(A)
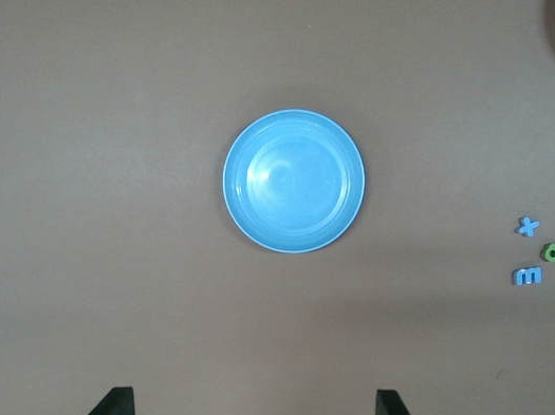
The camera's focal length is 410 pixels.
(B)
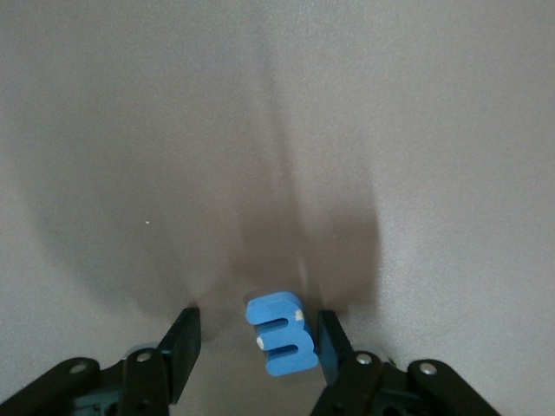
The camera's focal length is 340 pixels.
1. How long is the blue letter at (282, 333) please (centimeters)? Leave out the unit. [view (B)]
3.7
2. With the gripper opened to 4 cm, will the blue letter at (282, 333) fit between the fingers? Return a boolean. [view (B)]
True
